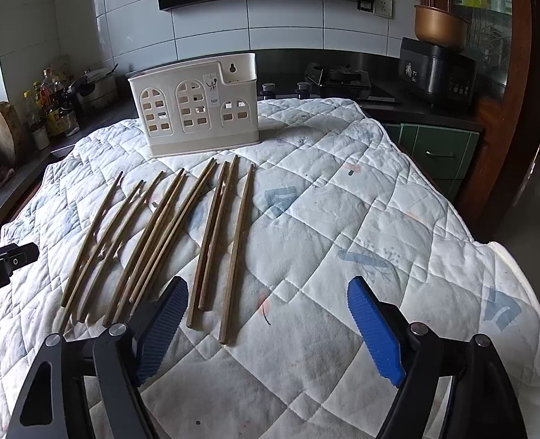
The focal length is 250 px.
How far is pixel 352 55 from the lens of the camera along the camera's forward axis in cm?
91.3

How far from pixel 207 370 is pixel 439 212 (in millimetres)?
294

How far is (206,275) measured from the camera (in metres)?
0.20

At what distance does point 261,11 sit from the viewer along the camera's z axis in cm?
78.3

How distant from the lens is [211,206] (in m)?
0.27

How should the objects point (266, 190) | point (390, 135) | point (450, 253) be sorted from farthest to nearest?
point (390, 135) > point (266, 190) > point (450, 253)

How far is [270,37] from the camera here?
875 millimetres

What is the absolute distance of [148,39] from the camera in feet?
2.63

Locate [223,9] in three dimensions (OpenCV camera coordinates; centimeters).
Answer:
(-19.3, -89.8, 76.1)

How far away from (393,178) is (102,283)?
375 mm

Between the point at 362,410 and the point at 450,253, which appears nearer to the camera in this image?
the point at 362,410

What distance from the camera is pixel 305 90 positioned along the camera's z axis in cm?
68.4

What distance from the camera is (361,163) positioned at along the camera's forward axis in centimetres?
33.5

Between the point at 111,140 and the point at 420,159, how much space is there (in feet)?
3.02

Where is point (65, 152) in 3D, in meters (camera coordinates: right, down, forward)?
(-0.678, -0.220, 0.591)

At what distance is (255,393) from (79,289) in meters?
0.20

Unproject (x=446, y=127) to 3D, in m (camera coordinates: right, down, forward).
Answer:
(0.600, -0.305, 0.637)

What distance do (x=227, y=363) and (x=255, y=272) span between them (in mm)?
83

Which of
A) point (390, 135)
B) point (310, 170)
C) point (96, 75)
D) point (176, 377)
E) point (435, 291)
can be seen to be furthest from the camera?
point (96, 75)

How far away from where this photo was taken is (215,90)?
316mm

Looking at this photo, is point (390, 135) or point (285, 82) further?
point (285, 82)

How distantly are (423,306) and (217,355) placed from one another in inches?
6.63

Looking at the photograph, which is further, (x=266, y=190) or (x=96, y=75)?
(x=96, y=75)
